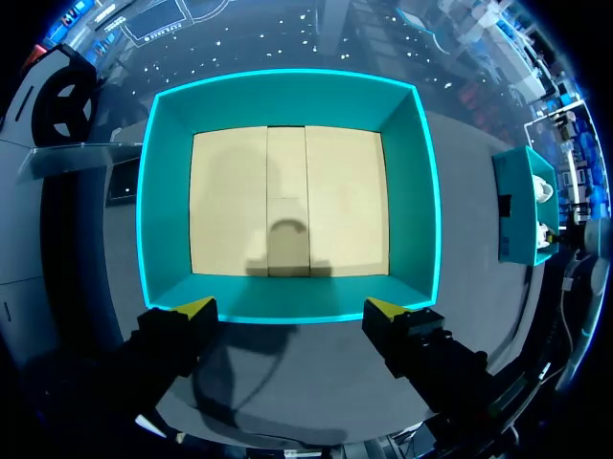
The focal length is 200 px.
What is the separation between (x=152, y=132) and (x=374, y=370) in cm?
59.6

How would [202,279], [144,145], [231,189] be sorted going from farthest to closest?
[231,189]
[202,279]
[144,145]

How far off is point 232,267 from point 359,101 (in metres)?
0.336

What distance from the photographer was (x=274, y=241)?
329 millimetres

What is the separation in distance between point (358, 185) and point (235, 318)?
0.910 ft

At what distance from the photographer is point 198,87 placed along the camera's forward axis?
0.653 feet

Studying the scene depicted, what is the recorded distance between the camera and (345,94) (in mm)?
236

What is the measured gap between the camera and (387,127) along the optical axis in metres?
0.301

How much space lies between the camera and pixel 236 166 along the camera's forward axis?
32.5 centimetres

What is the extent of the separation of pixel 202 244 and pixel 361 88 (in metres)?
0.353

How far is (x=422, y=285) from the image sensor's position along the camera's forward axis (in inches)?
9.01

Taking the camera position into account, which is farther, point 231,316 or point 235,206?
point 235,206

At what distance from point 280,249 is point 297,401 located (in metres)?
0.367

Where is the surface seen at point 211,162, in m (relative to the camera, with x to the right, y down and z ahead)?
(-0.157, -0.119, 0.324)

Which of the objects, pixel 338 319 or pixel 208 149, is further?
pixel 208 149

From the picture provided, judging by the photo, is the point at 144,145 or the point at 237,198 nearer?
the point at 144,145

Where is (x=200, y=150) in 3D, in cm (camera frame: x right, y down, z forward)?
(-18.2, -14.4, 32.2)

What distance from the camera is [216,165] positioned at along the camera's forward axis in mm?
324

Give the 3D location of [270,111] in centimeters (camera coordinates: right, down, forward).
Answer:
(-4.6, -18.6, 28.0)

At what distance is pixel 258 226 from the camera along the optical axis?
1.076 feet

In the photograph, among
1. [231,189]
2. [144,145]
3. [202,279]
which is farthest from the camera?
[231,189]

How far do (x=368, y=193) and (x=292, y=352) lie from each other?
0.328m

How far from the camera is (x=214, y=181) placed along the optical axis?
0.325 metres
